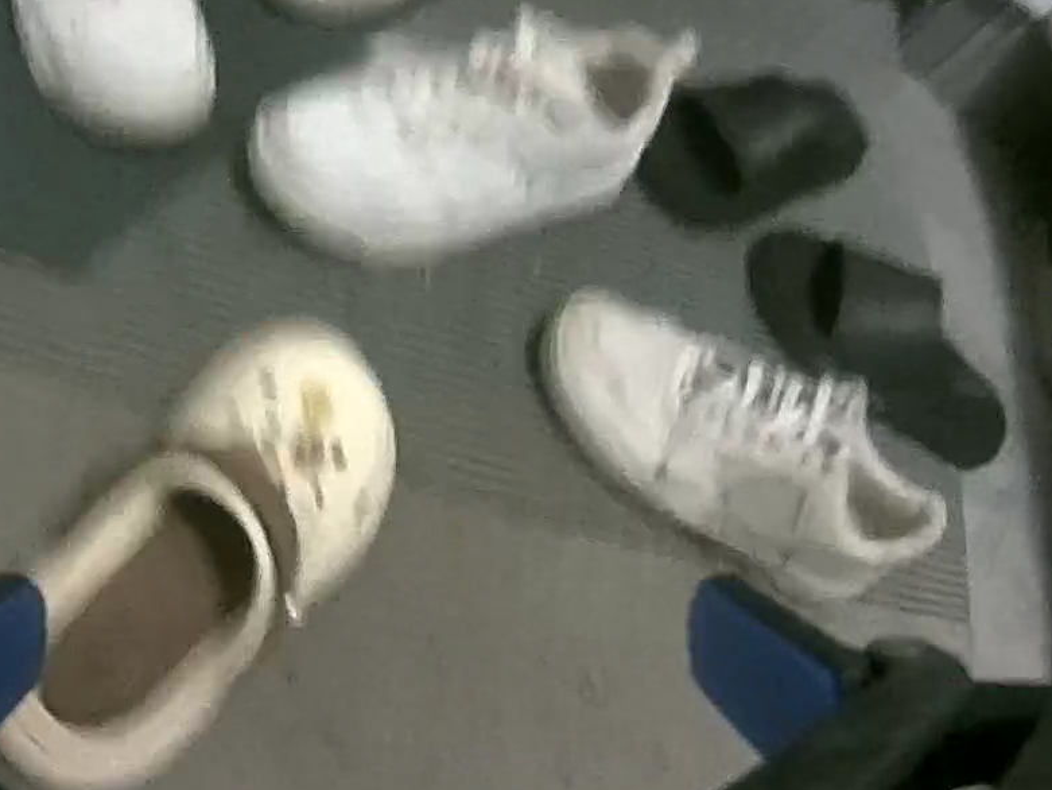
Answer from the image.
object width the white sneaker @ x=753, y=453: 112 millimeters
